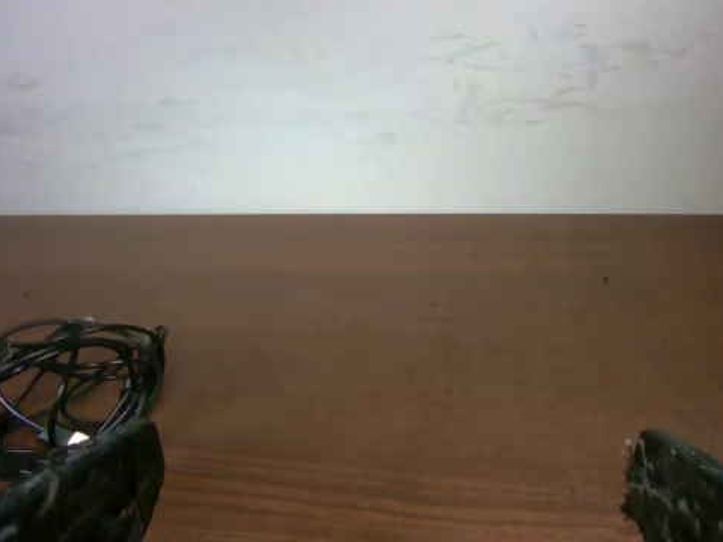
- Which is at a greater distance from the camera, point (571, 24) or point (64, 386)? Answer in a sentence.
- Given point (571, 24) and point (64, 386), the farther one from the lens is point (571, 24).
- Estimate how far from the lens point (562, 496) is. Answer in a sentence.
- Point (562, 496) lies at roughly 26.4 centimetres from the camera.
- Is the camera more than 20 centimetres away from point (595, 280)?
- Yes.
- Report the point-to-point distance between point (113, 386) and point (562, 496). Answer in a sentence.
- distance from point (113, 386) to point (562, 496) is roughly 32.5 centimetres
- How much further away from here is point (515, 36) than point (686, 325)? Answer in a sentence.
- The range offset of point (515, 36) beyond point (686, 325) is 12.9 centimetres.
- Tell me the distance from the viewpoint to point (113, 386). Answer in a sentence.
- Relative to the camera, point (113, 386) sits at a depth of 38.4 centimetres.
